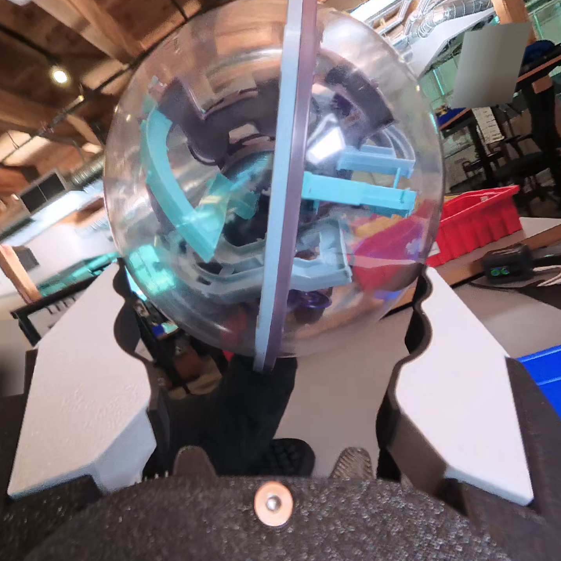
Give me the range from the camera to the point at (332, 437).
a. 45.6 centimeters b. 26.1 centimeters
a. 45.6 centimeters
Give me the range from the camera to the point at (402, 304).
a. 159.3 centimeters b. 76.1 centimeters
b. 76.1 centimeters
Give me the range from the camera to the point at (252, 198).
a. 9.8 centimeters b. 18.0 centimeters c. 33.1 centimeters d. 5.3 centimeters
a. 9.8 centimeters
